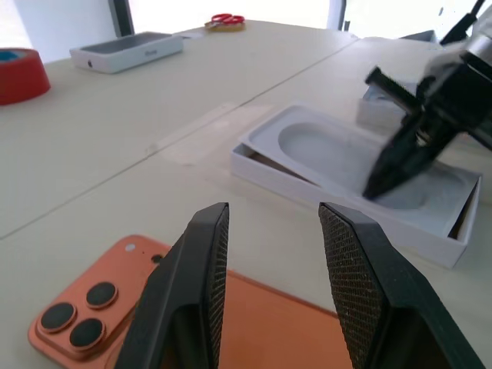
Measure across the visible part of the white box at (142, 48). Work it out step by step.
Real span ≈ 20.7 cm
Opposite edges: (76, 65), (182, 39)
Span in the image = √((182 - 76)² + (65 - 39)²) = 109 px
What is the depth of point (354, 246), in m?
0.073
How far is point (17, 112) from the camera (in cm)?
39.0
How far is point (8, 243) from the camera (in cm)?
20.7
